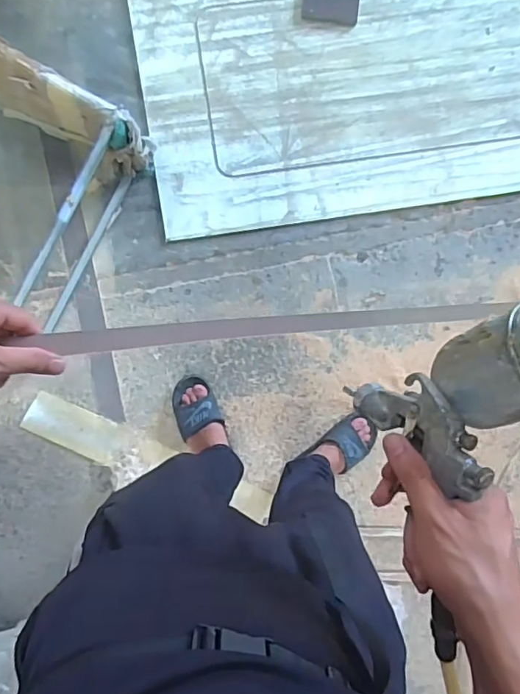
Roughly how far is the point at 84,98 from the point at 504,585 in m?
1.054

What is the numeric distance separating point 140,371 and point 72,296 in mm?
253

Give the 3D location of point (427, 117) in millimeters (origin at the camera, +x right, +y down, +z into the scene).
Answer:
(437, -598, 1403)

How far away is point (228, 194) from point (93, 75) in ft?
1.463

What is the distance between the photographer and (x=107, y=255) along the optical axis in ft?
4.412

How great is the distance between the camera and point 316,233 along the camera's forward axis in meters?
1.387

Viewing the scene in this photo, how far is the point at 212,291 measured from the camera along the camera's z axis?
4.515 feet

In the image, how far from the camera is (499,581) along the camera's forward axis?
0.344 meters

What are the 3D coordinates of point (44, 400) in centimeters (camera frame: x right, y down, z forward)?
(-54.8, 13.6, 135.5)

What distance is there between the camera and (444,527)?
0.361 metres

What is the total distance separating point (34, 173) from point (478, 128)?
1.137m

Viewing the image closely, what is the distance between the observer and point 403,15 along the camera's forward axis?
4.513ft

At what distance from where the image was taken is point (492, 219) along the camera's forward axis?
1438mm

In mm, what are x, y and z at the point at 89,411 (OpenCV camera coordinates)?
(-435, 163, 1360)

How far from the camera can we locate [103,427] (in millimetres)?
1370

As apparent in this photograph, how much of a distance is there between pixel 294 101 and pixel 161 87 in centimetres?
33.4

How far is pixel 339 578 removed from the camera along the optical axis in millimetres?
520

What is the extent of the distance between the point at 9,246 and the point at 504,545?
1.325 meters
